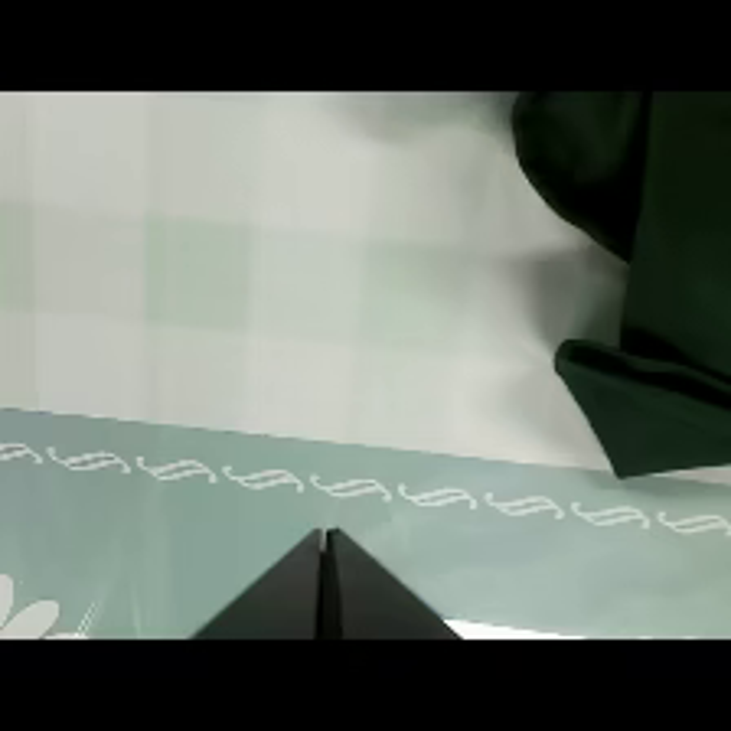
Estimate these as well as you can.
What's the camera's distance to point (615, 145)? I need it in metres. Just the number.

0.262

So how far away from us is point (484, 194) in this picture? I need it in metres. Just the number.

0.274

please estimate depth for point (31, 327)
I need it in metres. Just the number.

0.294

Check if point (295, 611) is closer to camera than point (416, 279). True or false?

true

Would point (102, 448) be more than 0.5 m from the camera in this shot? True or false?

false

